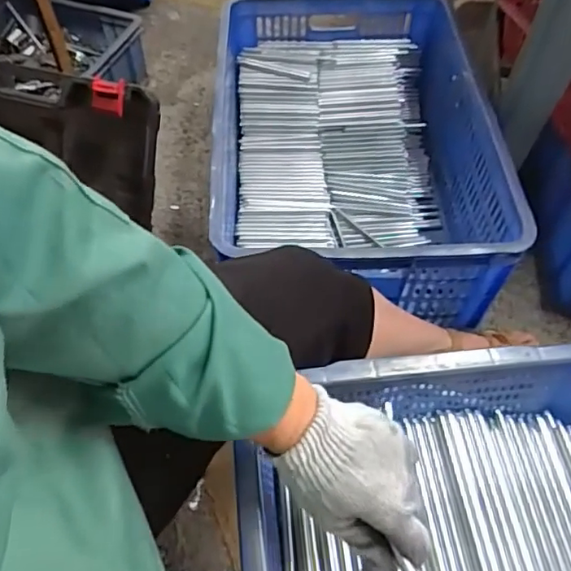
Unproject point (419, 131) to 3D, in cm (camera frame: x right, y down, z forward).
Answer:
(27.2, -31.4, 112.6)

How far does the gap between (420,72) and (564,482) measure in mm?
867

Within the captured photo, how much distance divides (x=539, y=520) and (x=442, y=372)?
0.505ft

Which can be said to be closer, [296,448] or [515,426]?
[296,448]

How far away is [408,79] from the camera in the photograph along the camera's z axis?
111.7cm

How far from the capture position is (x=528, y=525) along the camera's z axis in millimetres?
486

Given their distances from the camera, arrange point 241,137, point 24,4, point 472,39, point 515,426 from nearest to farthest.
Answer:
point 515,426 < point 241,137 < point 24,4 < point 472,39

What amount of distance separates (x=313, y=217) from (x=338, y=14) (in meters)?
0.426

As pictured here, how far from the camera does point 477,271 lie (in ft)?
2.421

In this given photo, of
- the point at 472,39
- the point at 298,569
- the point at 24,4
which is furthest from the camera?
the point at 472,39

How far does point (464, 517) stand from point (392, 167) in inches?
27.32

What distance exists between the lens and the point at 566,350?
48.8 cm

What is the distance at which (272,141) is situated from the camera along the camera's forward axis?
3.321 feet

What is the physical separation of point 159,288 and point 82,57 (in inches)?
42.24

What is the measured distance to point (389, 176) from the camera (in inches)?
40.63

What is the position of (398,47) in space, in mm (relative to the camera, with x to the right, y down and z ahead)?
(226, -474, 1095)

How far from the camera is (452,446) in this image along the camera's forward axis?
516 millimetres

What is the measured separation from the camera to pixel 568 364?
48.9 cm

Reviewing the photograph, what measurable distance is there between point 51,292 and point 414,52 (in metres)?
1.035

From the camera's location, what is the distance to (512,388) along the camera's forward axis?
51.7 cm

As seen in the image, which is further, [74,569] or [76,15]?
[76,15]

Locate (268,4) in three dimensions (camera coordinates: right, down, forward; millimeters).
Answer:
(-33, -520, 1011)
